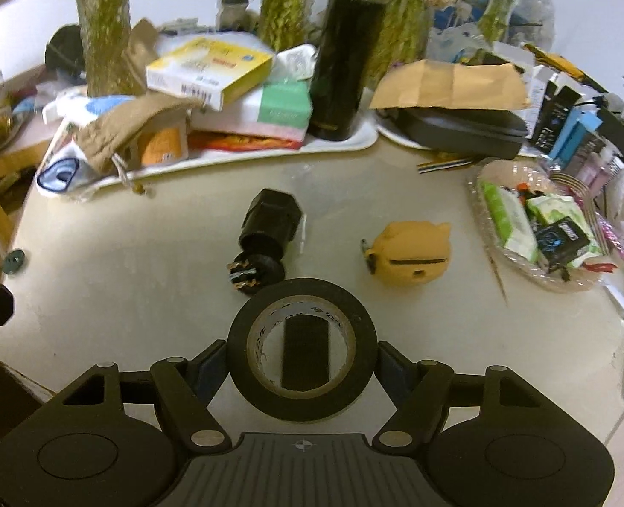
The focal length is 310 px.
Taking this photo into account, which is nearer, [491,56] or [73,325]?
[73,325]

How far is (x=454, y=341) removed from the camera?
24.5cm

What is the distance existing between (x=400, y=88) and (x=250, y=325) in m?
0.348

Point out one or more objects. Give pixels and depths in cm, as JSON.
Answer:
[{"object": "tall black flask", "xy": [345, 55], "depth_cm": 30.4}, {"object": "black plug-like cylinder", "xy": [266, 238], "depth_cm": 24.0}, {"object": "yellow cat-shaped case", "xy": [411, 253], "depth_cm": 24.0}, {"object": "black tape roll", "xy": [238, 350], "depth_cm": 12.8}]

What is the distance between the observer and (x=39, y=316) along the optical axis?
0.195 meters

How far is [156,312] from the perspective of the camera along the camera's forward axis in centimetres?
22.2

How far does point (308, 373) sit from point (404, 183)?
25.4 cm

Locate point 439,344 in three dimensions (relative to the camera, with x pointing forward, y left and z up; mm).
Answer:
(242, -105, -74)

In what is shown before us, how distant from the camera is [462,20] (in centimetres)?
75.3

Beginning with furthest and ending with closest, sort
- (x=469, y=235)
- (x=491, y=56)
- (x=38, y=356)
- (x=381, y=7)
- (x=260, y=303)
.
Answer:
(x=491, y=56) → (x=469, y=235) → (x=381, y=7) → (x=38, y=356) → (x=260, y=303)

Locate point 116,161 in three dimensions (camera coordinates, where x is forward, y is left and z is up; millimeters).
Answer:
(250, 181, 89)

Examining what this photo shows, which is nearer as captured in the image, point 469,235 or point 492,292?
point 492,292

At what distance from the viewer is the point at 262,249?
24.5cm

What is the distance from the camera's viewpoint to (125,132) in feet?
0.798

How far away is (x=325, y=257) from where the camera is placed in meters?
0.279

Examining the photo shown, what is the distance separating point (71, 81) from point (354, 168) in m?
0.628

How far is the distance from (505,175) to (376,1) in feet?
0.974

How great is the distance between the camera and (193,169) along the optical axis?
325 mm
